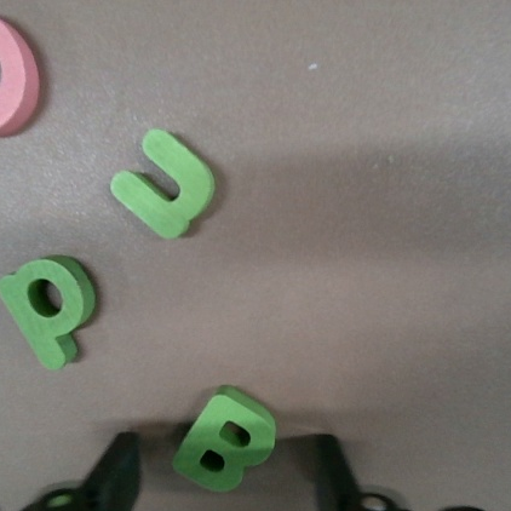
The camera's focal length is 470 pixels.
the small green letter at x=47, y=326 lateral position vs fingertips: Left by 0.05 m.
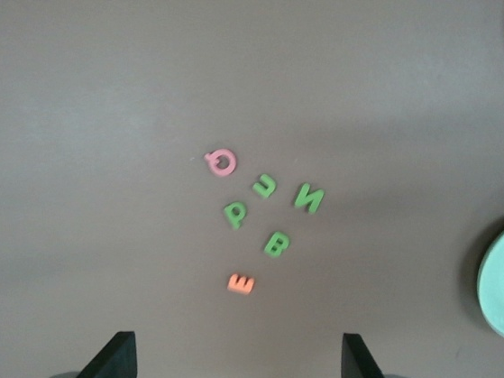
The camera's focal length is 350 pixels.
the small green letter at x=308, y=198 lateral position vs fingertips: Right by 0.07 m.
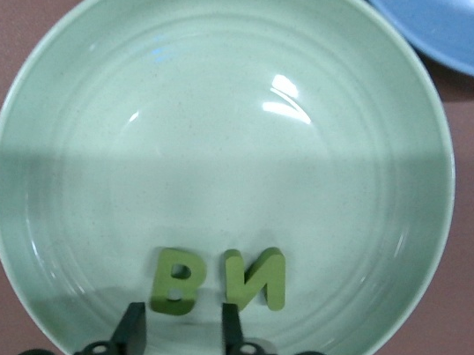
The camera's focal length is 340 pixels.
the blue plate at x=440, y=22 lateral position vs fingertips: Right by 0.11 m.
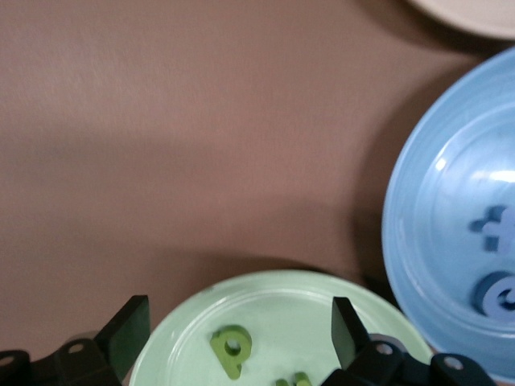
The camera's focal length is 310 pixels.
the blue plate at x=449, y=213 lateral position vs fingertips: Right by 0.13 m.
